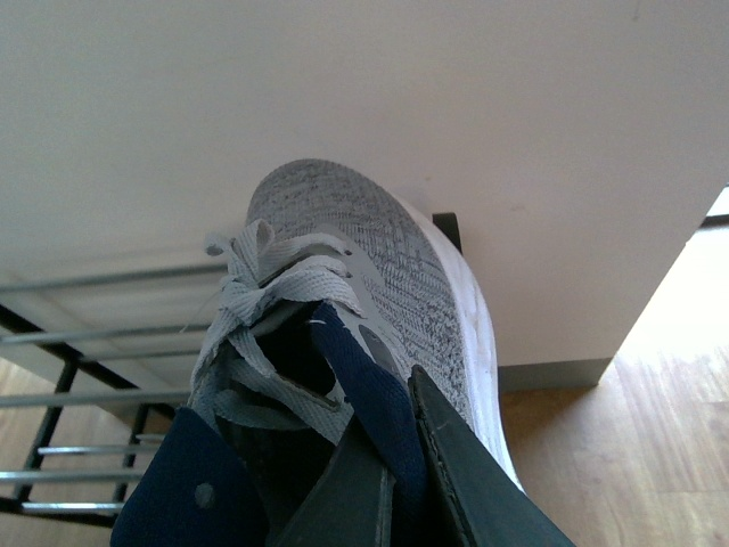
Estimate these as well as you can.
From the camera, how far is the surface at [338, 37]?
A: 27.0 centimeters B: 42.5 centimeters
A: 27.0 centimeters
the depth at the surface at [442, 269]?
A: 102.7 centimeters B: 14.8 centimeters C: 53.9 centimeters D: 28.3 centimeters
B: 14.8 centimeters
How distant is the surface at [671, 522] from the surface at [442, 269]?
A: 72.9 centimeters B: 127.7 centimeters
A: 72.9 centimeters
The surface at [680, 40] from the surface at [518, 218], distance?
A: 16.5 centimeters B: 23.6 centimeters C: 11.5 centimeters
A: 16.5 centimeters
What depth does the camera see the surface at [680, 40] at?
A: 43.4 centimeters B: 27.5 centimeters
B: 27.5 centimeters
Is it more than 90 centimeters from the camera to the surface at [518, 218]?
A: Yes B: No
B: No
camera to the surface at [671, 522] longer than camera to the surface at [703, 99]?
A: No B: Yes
B: Yes
